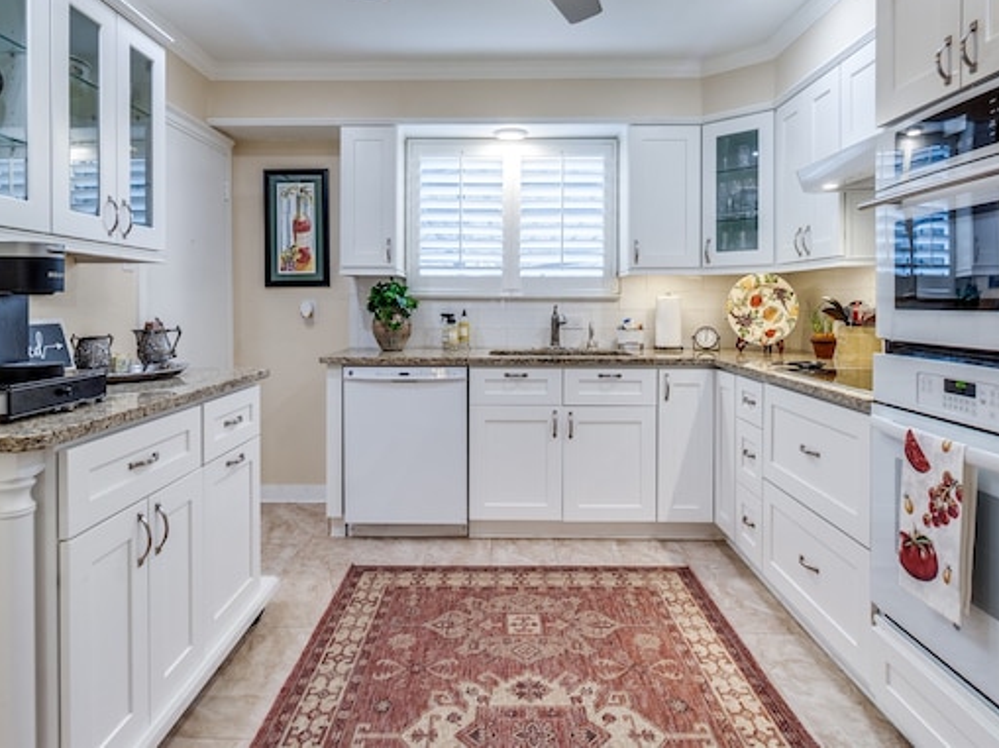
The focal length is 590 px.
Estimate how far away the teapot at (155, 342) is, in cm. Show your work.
Endpoints: (157, 318), (157, 367)
Physical size ≈ 18.2 cm
Size in the image = 367 - 318 = 49 px
Distance from the camera = focal length · physical size / size in the image = 590 · 18.2 / 49 = 219.1 cm
